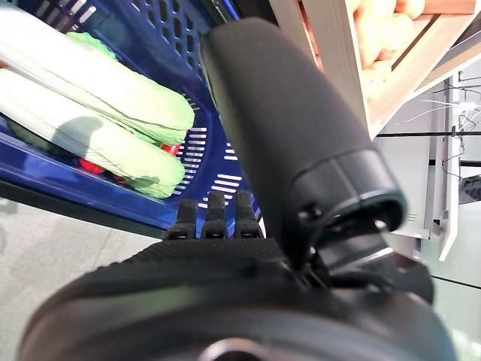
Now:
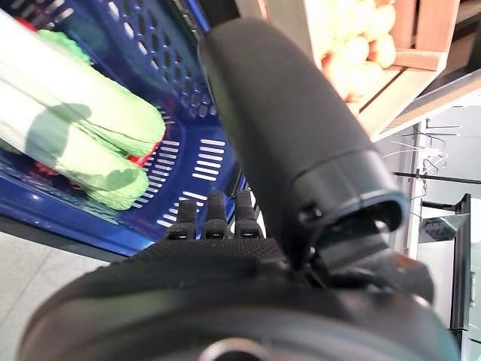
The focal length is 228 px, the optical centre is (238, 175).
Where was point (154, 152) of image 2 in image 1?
[184, 140]
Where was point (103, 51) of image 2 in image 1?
[126, 45]
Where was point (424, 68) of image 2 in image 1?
[459, 13]
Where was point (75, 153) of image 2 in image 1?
[115, 147]
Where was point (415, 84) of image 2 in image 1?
[451, 32]
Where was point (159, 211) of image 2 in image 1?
[198, 195]
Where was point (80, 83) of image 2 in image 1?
[112, 79]
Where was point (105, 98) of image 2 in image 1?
[137, 92]
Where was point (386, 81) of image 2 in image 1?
[417, 32]
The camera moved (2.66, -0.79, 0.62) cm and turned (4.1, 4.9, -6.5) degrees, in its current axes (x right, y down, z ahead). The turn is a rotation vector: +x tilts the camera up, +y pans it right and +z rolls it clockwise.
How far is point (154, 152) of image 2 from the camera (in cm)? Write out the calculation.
Match in image 1: (184, 140)
Lens distortion: small
With the camera's turn undone = (184, 140) rotated by (-4.1, -4.9, 6.5) degrees = (167, 149)
Shift in x = 167 − 154 = 13 px
Pixels from centre = 167 − 238 = -71 px
Depth = (focal length × move right − pixels from centre × move ahead) ÷ shift = (228 × 2.66 − (-71) × 0.62) ÷ 13 = (606.48 − (-44.02)) ÷ 13 = 650.5 ÷ 13 = 50.0 cm
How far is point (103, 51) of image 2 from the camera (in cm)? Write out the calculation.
Match in image 1: (126, 45)
Lens distortion: small
With the camera's turn undone = (126, 45) rotated by (-4.1, -4.9, 6.5) degrees = (121, 48)
Shift in x = 121 − 103 = 18 px
Pixels from centre = 121 − 238 = -117 px
Depth = (focal length × move right − pixels from centre × move ahead) ÷ shift = (228 × 2.66 − (-117) × 0.62) ÷ 18 = (606.48 − (-72.54)) ÷ 18 = 679.02 ÷ 18 = 37.7 cm
